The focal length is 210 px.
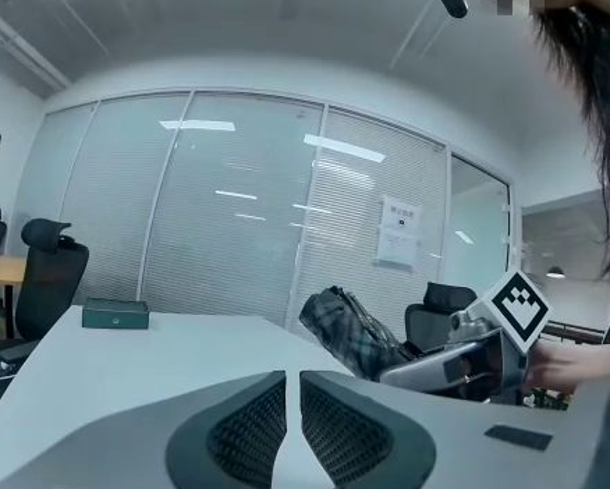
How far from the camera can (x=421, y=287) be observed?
1.44 meters

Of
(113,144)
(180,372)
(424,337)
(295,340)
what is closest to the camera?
(180,372)

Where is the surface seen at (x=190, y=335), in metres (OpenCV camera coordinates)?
(-0.437, 0.340, 0.684)

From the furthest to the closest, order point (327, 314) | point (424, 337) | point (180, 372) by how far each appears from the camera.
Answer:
point (424, 337) → point (180, 372) → point (327, 314)

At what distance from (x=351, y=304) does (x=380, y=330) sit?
3.9 centimetres

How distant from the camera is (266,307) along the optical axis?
1308mm

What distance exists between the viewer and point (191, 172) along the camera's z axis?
135.7 cm

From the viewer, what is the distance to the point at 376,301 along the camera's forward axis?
1393mm

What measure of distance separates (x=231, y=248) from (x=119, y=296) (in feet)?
3.12

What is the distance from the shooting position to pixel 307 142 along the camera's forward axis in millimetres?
1477

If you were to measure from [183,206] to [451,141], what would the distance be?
7.555 ft

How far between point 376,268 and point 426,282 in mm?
435

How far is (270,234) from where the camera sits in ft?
4.49

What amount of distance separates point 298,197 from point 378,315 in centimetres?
98.6

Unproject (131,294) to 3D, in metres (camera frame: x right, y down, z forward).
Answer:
(-1.238, 0.332, 1.193)

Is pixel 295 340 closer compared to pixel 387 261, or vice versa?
pixel 295 340

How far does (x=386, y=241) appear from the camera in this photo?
1.45 meters

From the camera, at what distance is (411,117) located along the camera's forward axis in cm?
162.8

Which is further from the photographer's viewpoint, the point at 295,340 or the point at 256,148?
the point at 256,148

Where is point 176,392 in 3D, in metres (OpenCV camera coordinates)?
(-0.285, 0.325, 0.348)

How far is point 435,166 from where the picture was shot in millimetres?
1584

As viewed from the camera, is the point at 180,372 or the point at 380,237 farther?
the point at 380,237

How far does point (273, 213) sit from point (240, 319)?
711 mm
